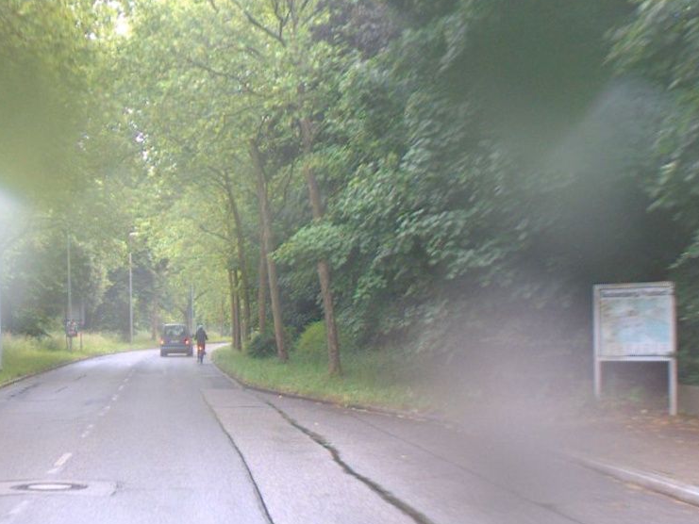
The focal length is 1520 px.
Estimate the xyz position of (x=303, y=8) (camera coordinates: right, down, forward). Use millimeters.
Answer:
(-1169, -6065, 38619)

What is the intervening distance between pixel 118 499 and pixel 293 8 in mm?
25864

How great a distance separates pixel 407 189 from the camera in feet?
86.7

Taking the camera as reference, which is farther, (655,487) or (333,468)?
(333,468)

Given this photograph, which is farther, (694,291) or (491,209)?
(491,209)

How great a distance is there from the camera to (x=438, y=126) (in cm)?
2584

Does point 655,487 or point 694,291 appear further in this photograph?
point 694,291

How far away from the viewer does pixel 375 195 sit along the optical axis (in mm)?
26662

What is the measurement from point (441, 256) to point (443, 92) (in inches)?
170

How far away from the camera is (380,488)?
15.5 metres

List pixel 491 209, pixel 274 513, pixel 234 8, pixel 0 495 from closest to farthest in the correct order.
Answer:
1. pixel 274 513
2. pixel 0 495
3. pixel 491 209
4. pixel 234 8

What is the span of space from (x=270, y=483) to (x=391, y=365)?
22.4 metres

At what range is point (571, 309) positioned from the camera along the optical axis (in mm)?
25377

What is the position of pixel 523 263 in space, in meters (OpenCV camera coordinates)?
(3.08, 0.04, 27.50)

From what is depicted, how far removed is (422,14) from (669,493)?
51.8 ft

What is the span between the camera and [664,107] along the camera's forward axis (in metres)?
22.2

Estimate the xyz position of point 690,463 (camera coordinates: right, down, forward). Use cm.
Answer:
(357, 202, 1626)

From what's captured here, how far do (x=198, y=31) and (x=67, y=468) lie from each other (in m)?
19.7

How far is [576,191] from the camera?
23.4 meters

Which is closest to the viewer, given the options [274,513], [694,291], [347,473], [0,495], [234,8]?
[274,513]

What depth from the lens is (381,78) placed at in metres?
29.2

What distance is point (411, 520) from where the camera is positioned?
12.8 meters

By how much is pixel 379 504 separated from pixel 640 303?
10.6m
